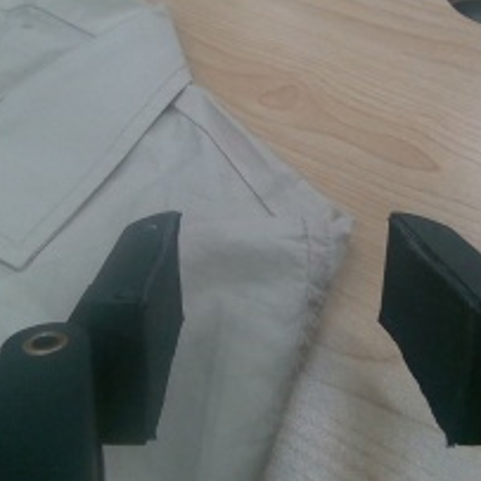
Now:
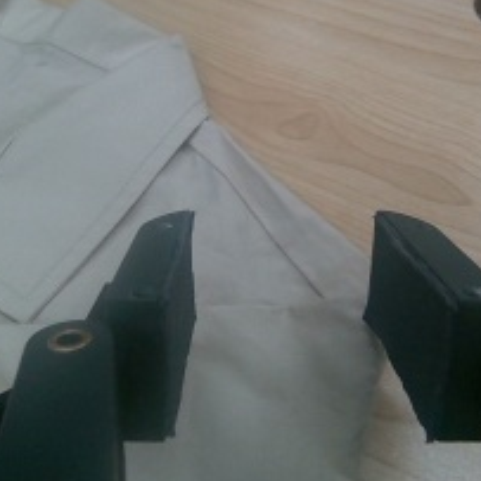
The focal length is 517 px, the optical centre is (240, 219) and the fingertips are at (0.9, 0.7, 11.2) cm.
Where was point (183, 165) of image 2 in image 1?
[168, 124]
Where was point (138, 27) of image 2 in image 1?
out of view
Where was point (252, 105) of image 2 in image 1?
[234, 74]
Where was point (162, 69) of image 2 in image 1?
[146, 35]
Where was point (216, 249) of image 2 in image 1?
[200, 196]
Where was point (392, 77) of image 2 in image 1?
[367, 54]
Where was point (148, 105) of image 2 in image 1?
[134, 68]
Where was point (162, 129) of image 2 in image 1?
[147, 91]
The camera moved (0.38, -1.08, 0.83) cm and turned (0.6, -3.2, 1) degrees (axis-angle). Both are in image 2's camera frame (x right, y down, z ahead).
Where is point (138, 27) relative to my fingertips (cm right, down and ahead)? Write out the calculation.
Same point in image 1: out of view, so can't triangulate
Depth by eye ≈ 19.1 cm
Right of the camera = (x − centre x) × depth ÷ focal length = (138 − 240) × 19.1 ÷ 517 = -3.8 cm
Down from the camera = (y − centre y) × depth ÷ focal length = (27 − 219) × 19.1 ÷ 517 = -7.1 cm
Offset = (right, down, depth) − fingertips = (-3.8, -7.1, 19.1) − (0.9, 0.7, 11.2) = (-4.7, -7.8, 7.9) cm
Between the fingers? no
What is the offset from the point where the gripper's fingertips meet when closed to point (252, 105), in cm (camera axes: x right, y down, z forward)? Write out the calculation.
Same point in image 1: (234, 74)
Lens distortion: small
Corrected for the turn = (234, 74) rotated by (-0.6, 3.2, -1) degrees = (260, 80)
Disparity in y = 80 − 105 = -25 px
Pixels from centre = 80 − 219 = -139 px
Depth = (focal length × move down − pixels from centre × move ahead) ÷ disparity = (517 × (-1.08) − (-139) × 0.83) ÷ (-25) = (-558.36 − (-115.37)) ÷ (-25) = -442.99 ÷ (-25) = 17.7 cm
Right of the camera = (x − centre x) × depth ÷ focal length = (252 − 240) × 17.7 ÷ 517 = 0.4 cm
Down from the camera = (y − centre y) × depth ÷ focal length = (105 − 219) × 17.7 ÷ 517 = -3.9 cm
Offset = (right, down, depth) − fingertips = (0.4, -3.9, 17.7) − (0.9, 0.7, 11.2) = (-0.5, -4.6, 6.5) cm
Between the fingers? no
